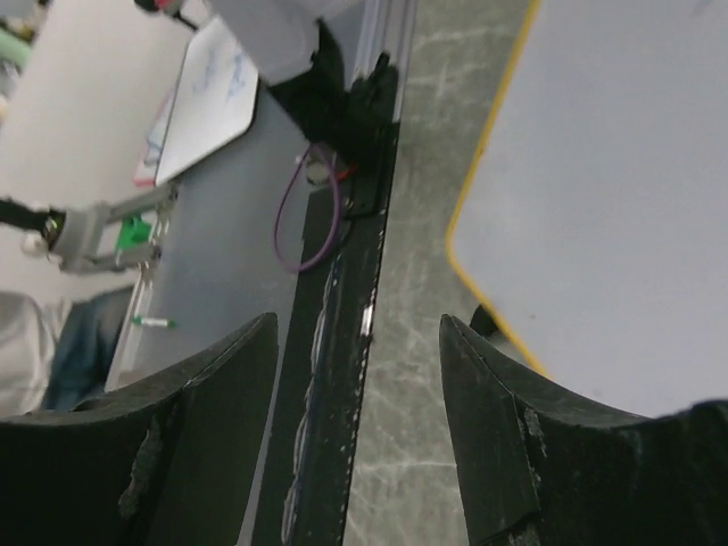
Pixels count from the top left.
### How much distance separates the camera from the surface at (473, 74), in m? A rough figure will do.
0.47 meters

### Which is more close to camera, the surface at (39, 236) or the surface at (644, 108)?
The surface at (644, 108)

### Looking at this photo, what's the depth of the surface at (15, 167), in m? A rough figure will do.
1.39 meters

